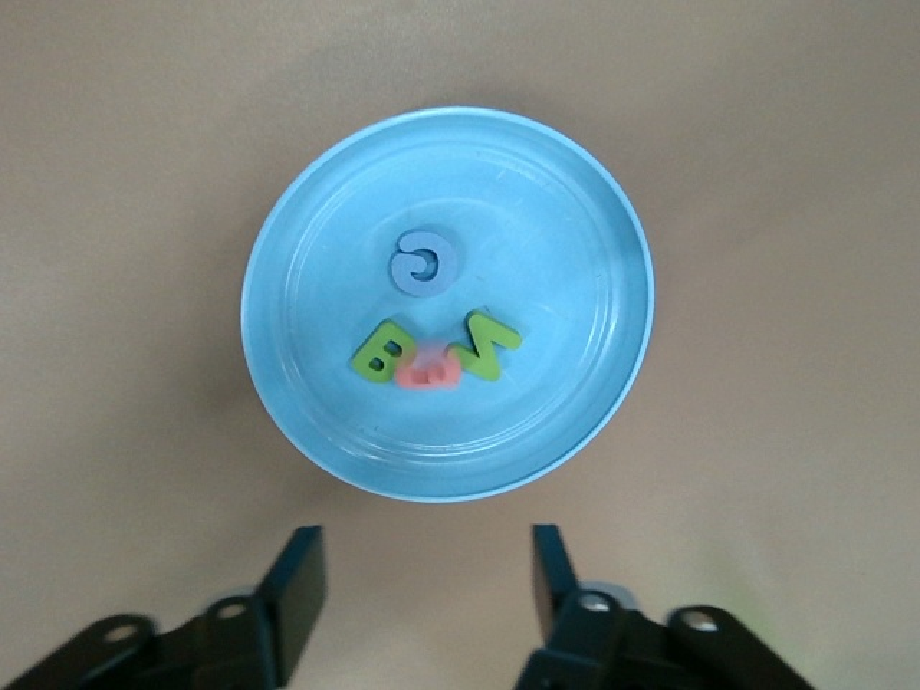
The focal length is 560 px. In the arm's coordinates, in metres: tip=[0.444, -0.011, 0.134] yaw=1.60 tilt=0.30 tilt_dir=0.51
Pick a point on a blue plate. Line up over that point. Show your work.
Blue plate: at (538, 229)
Where the gripper would land: (402, 372)
Gap right in the image ≈ 0.070 m
Gap up in the image ≈ 0.068 m
Image right, in the arm's axes = (cos(yaw), sin(yaw)) = (cos(1.60), sin(1.60)) = (-0.029, 1.000)
Image up, in the arm's axes = (-sin(yaw), cos(yaw)) = (-1.000, -0.029)
Move = gap right * image right + gap up * image up = 0.070 * (-0.029, 1.000) + 0.068 * (-1.000, -0.029) = (-0.070, 0.068) m
Goal = tip + move = (0.444, -0.011) + (-0.070, 0.068) = (0.374, 0.057) m
Distance to move = sqrt((-0.070)^2 + 0.068^2) = 0.098 m
Lined up to begin with (within 0.02 m)? 0.098 >= 0.02, so no
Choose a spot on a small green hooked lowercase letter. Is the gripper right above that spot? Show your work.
Small green hooked lowercase letter: at (375, 360)
Where the gripper would land: (402, 372)
Gap right in the image ≈ -0.013 m
Gap up in the image ≈ 0.006 m
Image right, in the arm's axes = (cos(yaw), sin(yaw)) = (cos(1.60), sin(1.60)) = (-0.029, 1.000)
Image up, in the arm's axes = (-sin(yaw), cos(yaw)) = (-1.000, -0.029)
Move = gap right * image right + gap up * image up = -0.013 * (-0.029, 1.000) + 0.006 * (-1.000, -0.029) = (-0.006, -0.013) m
Goal = tip + move = (0.444, -0.011) + (-0.006, -0.013) = (0.438, -0.024) m
Distance to move = sqrt((-0.006)^2 + (-0.013)^2) = 0.014 m
Lined up (within 0.02 m)? 0.014 < 0.02, so yes
